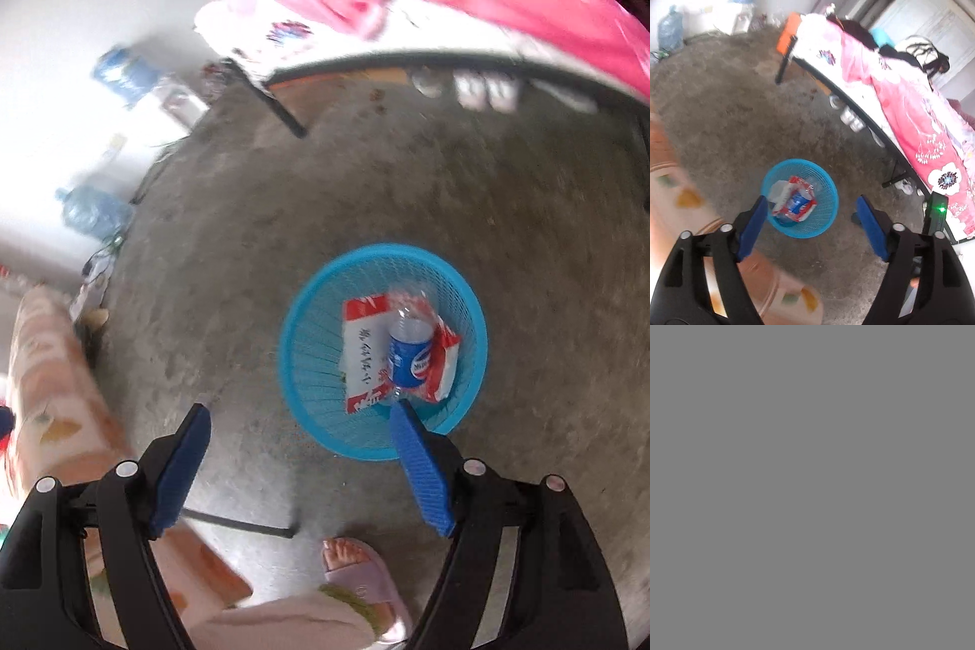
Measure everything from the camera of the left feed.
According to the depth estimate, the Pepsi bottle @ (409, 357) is 40cm from the camera.
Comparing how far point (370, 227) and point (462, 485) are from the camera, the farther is point (370, 227).
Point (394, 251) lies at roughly 37cm from the camera.
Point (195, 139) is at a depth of 132cm.
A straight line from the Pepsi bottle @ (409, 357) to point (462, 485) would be 34cm long.
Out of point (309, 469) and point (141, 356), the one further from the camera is point (141, 356).
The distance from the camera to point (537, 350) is 44cm.
